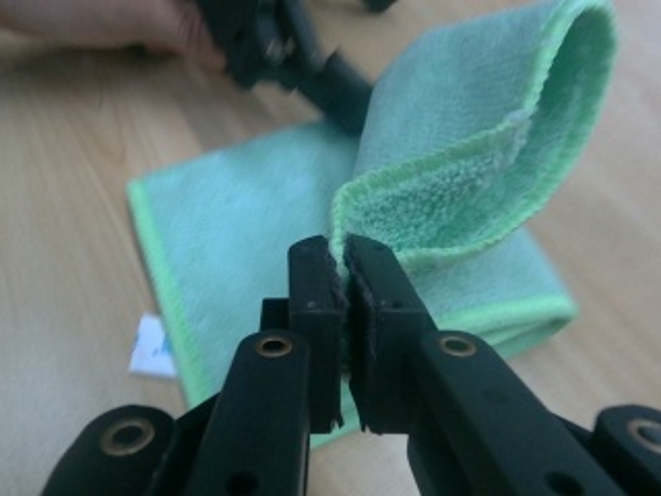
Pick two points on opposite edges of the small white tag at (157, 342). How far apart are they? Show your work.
Real size ≈ 2.0 cm
Edges: (152, 374), (161, 321)
Size in the image = √((161 − 152)² + (374 − 321)²) = 54 px
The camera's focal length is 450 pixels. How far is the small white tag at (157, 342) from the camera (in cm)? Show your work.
Depth = focal length × real size / size in the image = 450 × 2.0 / 54 = 16.7 cm
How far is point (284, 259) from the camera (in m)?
0.180
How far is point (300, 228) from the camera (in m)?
0.187
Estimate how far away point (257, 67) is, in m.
0.170
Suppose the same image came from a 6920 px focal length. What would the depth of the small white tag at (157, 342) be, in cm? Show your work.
Depth = focal length × real size / size in the image = 6920 × 2.0 / 54 = 256.3 cm
